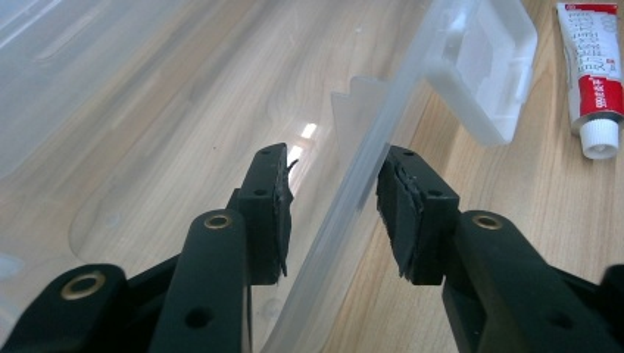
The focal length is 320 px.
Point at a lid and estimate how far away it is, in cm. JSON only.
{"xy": [601, 128], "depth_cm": 15.9}
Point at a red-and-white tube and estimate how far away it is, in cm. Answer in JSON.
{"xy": [587, 19], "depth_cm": 20.5}
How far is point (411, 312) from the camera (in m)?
0.149
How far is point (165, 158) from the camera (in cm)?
21.4
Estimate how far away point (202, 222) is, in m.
0.075
